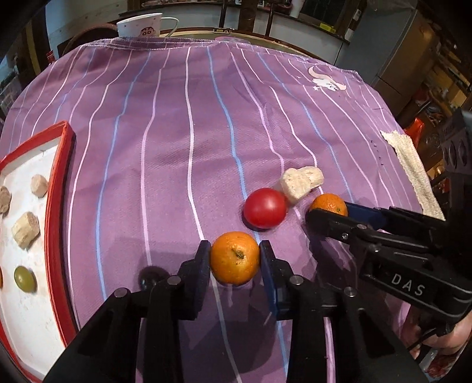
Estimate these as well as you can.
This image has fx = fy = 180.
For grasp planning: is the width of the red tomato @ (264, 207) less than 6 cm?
Yep.
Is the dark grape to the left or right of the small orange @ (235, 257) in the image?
left
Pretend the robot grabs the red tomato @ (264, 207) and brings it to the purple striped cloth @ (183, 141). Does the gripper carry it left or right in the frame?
left
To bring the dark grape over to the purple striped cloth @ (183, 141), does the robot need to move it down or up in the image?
up
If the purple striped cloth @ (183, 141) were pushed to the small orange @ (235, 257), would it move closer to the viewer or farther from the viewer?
closer
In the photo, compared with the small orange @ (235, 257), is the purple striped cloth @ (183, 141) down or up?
up
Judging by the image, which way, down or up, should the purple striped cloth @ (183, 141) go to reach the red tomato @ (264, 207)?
down
